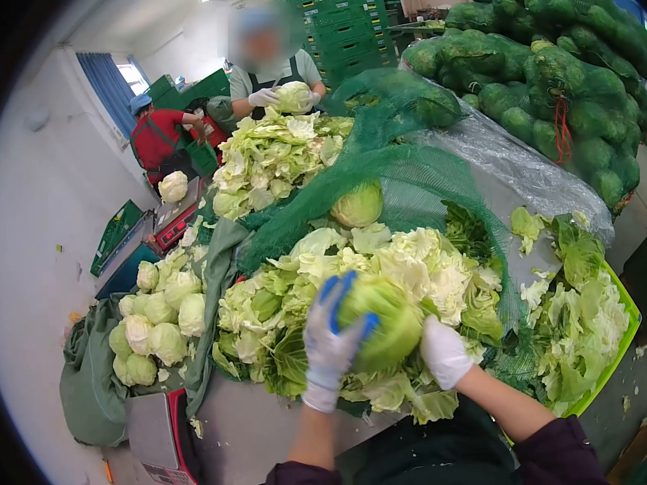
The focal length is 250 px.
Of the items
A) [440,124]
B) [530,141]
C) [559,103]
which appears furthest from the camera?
[440,124]

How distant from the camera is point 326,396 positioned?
12.07 inches

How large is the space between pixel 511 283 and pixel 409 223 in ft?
1.070

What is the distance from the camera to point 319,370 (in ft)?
1.046

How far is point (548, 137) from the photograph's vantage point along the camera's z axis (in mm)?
509

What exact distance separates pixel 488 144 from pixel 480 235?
1.498ft

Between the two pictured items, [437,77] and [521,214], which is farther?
[437,77]

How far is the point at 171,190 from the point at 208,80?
2408mm

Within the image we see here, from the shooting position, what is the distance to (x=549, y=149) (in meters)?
0.533

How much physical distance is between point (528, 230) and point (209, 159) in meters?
2.076

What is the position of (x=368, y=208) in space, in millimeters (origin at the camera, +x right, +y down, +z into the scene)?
(108, -84, 593)

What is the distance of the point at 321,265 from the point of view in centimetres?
52.7

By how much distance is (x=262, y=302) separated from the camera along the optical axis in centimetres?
56.0

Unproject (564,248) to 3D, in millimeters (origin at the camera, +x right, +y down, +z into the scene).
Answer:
(600, 5, 402)

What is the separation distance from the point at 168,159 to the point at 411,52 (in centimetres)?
161.3

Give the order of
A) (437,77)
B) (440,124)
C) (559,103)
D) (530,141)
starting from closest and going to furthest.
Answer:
1. (559,103)
2. (530,141)
3. (440,124)
4. (437,77)

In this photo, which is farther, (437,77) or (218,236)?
(437,77)

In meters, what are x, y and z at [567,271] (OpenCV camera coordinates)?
(0.569, 0.059, 0.367)

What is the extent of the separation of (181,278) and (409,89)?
3.793ft

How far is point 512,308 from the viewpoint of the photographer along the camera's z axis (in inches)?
15.37

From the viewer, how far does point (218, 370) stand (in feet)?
1.875

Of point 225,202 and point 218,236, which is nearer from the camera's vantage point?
point 218,236

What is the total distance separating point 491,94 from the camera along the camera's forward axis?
651mm
